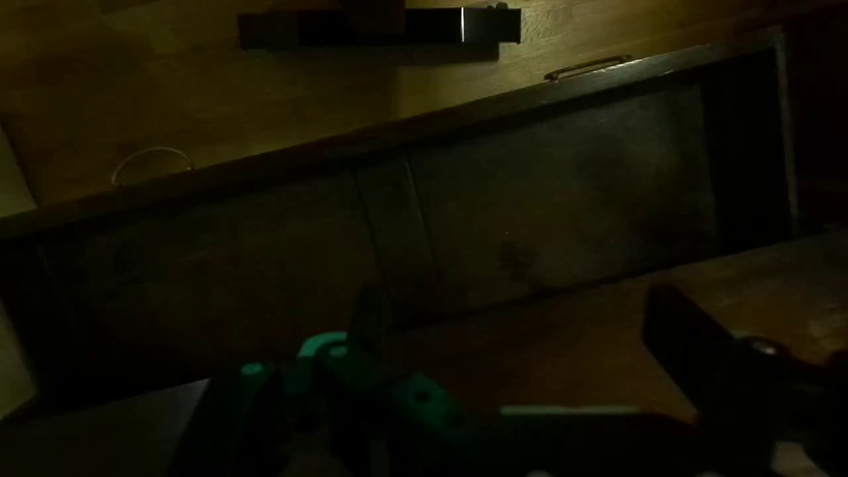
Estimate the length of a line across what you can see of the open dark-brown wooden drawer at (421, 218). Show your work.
Real size ≈ 89.6 cm
Opposite edges: (11, 317), (785, 132)
Size in pixels = sqrt((785 - 11)^2 + (317 - 132)^2) = 796 px
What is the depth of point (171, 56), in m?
1.189
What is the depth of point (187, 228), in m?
0.592
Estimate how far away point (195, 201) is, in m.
0.583
